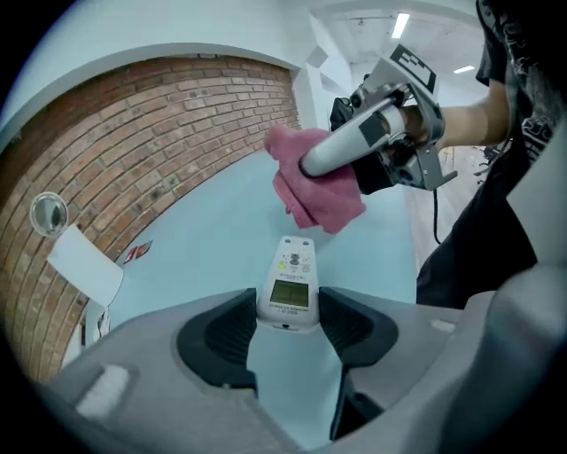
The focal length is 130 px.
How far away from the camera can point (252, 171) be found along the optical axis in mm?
525

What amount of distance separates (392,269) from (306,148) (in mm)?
177

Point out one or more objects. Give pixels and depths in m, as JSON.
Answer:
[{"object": "white remote control", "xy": [288, 286], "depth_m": 0.096}, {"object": "cloth", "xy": [314, 191], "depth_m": 0.118}]

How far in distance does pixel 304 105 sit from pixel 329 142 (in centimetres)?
157.1

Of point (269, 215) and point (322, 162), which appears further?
point (269, 215)

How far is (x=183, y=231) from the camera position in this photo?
0.309 metres

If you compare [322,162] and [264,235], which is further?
[264,235]

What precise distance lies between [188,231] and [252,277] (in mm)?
250

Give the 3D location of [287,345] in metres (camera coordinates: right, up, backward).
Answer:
(0.001, -0.128, -0.110)

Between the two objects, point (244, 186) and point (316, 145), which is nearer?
point (316, 145)

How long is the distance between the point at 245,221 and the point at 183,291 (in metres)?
0.179

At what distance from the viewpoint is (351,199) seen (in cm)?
11.6

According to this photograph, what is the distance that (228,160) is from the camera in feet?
2.315

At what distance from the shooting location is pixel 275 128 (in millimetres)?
124

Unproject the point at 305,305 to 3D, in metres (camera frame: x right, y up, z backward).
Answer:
(0.013, -0.059, -0.085)

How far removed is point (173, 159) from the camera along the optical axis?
45.6 cm

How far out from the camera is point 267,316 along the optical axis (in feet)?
0.262

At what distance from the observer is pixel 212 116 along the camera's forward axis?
54.5cm
